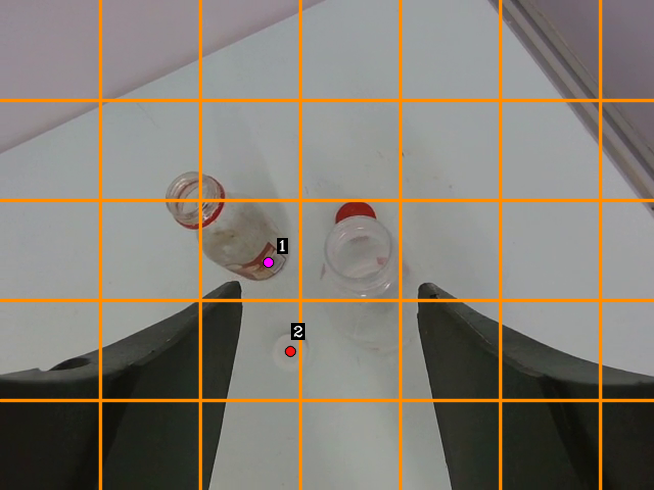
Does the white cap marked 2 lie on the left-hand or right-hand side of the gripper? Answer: left
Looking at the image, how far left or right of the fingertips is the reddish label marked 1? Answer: left: 56 mm
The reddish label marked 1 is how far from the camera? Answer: 361 mm
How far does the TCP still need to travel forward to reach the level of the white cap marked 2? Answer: 78 mm
